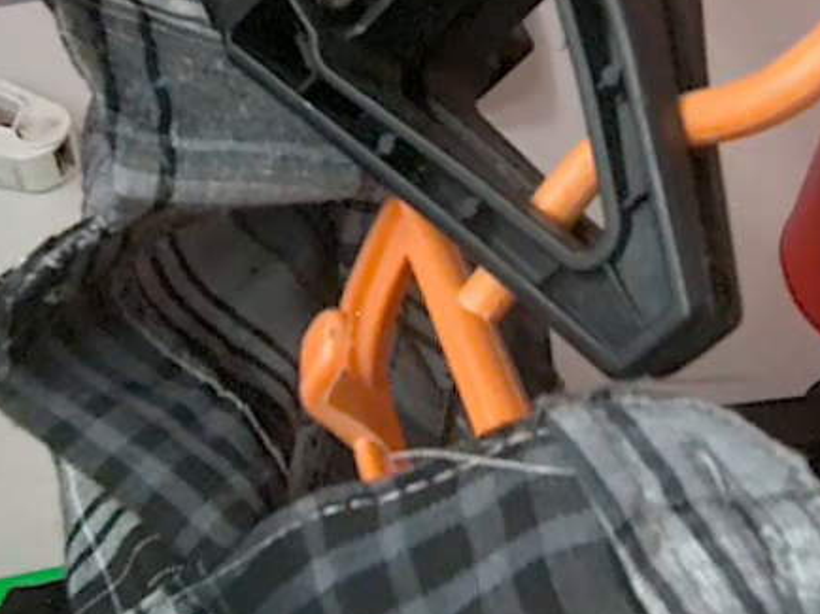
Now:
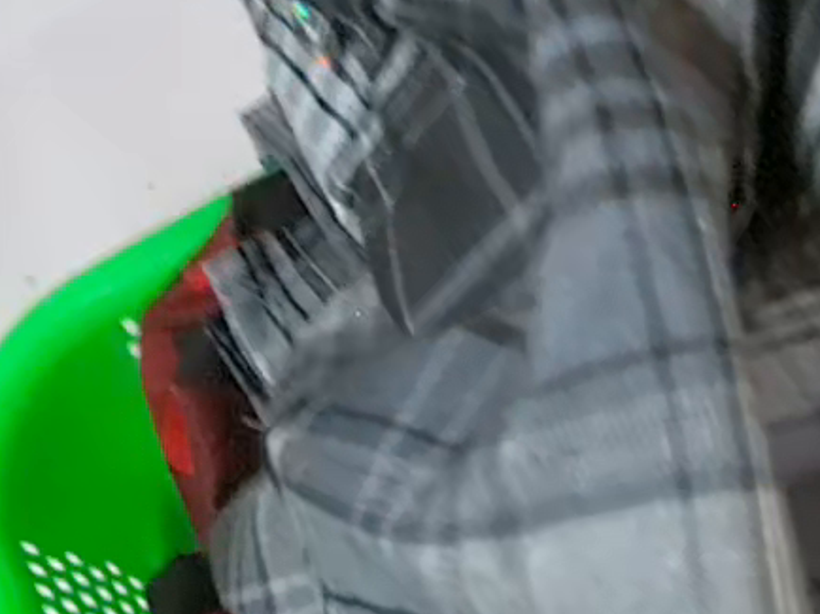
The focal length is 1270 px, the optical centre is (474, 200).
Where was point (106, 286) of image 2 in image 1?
out of view
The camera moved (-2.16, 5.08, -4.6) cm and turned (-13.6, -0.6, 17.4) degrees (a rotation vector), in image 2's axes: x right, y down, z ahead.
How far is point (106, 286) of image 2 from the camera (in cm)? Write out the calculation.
In image 1: out of view, so can't triangulate
Depth by eye ≈ 42.4 cm
